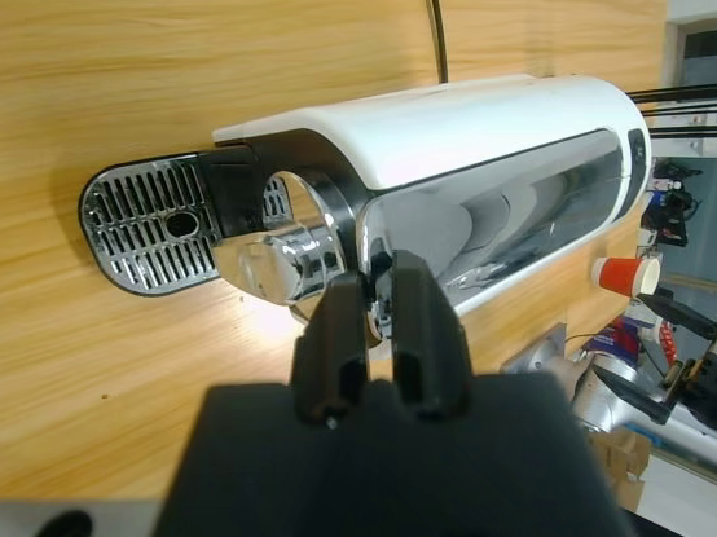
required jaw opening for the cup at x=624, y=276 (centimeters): 7
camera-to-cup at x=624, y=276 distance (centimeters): 68
